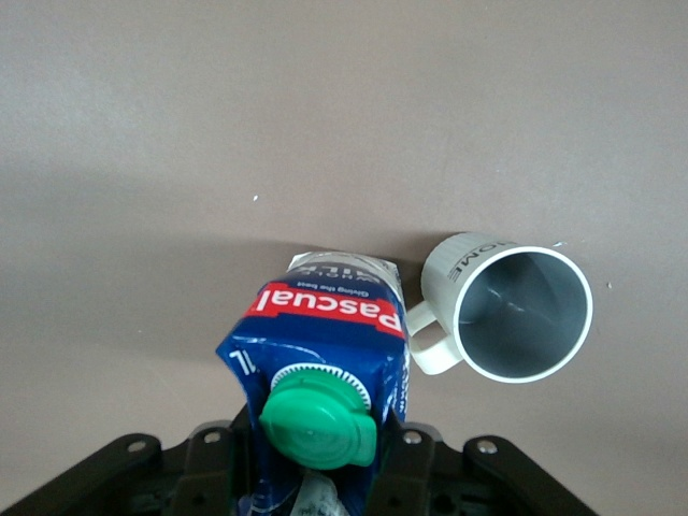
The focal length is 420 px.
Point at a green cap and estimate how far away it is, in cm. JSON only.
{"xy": [319, 417], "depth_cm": 11.8}
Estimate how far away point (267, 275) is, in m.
0.319
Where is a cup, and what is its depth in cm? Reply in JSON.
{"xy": [511, 307], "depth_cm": 31.1}
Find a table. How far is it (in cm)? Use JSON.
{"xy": [323, 108], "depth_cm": 29.9}
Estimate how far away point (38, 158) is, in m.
0.294
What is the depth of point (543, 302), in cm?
28.1
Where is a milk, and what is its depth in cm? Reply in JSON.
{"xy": [319, 367], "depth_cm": 12.3}
